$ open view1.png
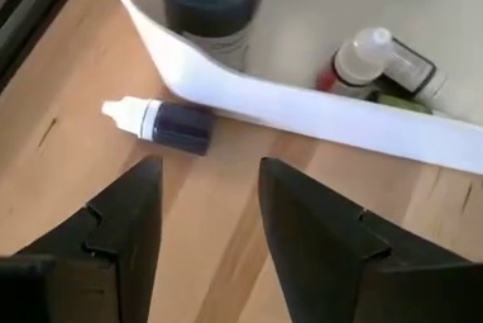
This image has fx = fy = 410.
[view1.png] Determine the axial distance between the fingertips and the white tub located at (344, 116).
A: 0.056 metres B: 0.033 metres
B
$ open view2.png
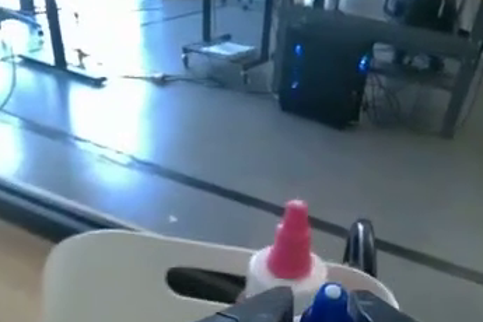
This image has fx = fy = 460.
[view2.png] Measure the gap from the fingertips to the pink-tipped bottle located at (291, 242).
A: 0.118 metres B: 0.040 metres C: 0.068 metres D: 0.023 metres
B
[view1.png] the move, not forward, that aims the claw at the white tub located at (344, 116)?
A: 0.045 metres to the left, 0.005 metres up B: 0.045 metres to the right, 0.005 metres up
B
